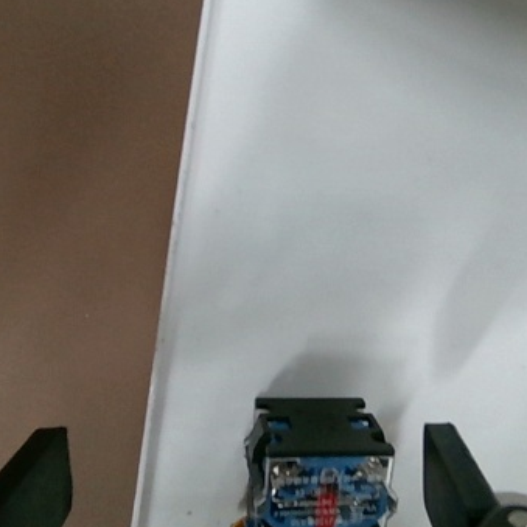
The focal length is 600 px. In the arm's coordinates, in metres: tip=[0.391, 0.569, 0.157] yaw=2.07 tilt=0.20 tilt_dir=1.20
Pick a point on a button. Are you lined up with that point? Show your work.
Button: pixel (319, 496)
Spot straight below the gripper: (246, 435)
Offset right in the image ≈ 0.017 m
Offset up in the image ≈ -0.007 m
Image right, in the arm's axes = (cos(yaw), sin(yaw)) = (cos(2.07), sin(2.07)) = (-0.479, 0.878)
Image up, in the arm's axes = (-sin(yaw), cos(yaw)) = (-0.878, -0.479)
Move = offset right × image right + offset up × image up = 0.017 × (-0.479, 0.878) + (-0.007) × (-0.878, -0.479) = (-0.002, 0.018) m
Goal = tip + move = (0.391, 0.569) + (-0.002, 0.018) = (0.389, 0.587) m
Distance to move = √((-0.002)² + 0.018²) = 0.018 m
Lined up (within 0.02 m)? 0.018 < 0.02, so yes
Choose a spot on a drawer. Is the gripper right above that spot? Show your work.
Drawer: pixel (454, 153)
Spot straight below the gripper: (246, 435)
Offset right in the image ≈ 0.059 m
Offset up in the image ≈ 0.074 m
Image right, in the arm's axes = (cos(yaw), sin(yaw)) = (cos(2.07), sin(2.07)) = (-0.479, 0.878)
Image up, in the arm's axes = (-sin(yaw), cos(yaw)) = (-0.878, -0.479)
Move = offset right × image right + offset up × image up = 0.059 × (-0.479, 0.878) + 0.074 × (-0.878, -0.479) = (-0.093, 0.016) m
Goal = tip + move = (0.391, 0.569) + (-0.093, 0.016) = (0.298, 0.585) m
Distance to move = √((-0.093)² + 0.016²) = 0.094 m
Lined up (within 0.02 m)? 0.094 ≥ 0.02, so no
